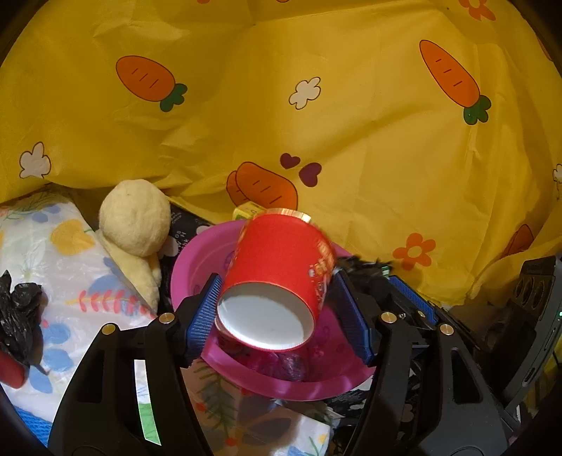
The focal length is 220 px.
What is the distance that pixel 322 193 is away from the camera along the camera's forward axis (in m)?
0.40

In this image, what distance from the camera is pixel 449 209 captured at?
0.28 metres

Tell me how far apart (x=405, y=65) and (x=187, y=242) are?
55.0 cm

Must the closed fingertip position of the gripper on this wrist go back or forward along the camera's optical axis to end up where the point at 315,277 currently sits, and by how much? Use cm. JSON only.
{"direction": "back", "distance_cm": 2.1}

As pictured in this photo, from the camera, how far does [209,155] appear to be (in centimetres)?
46.4

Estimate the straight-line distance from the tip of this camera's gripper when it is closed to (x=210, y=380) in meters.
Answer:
0.14

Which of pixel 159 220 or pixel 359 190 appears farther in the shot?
pixel 359 190

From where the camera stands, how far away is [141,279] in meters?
0.31

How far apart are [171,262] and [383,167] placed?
475 mm

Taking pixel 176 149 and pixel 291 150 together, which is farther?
pixel 176 149

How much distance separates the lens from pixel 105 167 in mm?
294

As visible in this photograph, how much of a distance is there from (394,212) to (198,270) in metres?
0.33

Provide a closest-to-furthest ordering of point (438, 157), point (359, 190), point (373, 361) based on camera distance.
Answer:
point (373, 361) < point (438, 157) < point (359, 190)

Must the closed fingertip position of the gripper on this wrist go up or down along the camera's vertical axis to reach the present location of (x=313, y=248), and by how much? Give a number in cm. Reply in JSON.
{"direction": "up", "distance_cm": 2.0}

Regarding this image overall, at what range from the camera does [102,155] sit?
27.9cm

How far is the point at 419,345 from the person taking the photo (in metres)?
0.06

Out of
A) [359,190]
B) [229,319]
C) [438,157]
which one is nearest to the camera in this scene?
[229,319]

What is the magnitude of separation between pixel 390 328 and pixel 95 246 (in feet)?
1.12

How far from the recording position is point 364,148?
0.33 meters

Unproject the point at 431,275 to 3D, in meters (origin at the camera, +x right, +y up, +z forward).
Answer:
(0.301, -0.103, 0.331)

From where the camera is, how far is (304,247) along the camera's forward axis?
0.396 ft

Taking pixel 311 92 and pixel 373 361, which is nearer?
pixel 373 361

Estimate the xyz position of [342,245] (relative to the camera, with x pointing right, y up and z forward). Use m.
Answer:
(0.131, -0.044, 0.420)

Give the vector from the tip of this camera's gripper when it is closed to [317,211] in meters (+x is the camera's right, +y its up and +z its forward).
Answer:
(0.078, 0.059, 0.291)

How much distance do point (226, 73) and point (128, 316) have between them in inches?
18.46

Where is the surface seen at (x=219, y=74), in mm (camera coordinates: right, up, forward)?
(-125, 319, 363)

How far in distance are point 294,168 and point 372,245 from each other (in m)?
0.21
